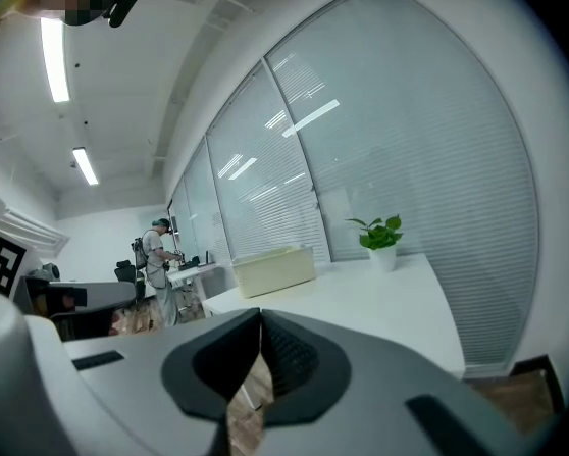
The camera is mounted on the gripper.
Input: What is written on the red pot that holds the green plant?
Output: The pot is white, not red, and no writing is visible on it.
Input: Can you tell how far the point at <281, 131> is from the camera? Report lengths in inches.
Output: 36.8
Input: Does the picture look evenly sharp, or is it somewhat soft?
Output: Somewhat soft, with wide-angle distortion
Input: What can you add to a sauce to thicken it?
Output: A cornstarch and water slurry
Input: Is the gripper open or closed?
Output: The gripper looks closed or nearly closed, with its dark fingertips meeting at the far end.
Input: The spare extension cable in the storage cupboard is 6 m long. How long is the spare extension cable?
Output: 6 m
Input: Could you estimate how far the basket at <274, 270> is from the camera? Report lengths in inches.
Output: 22.7
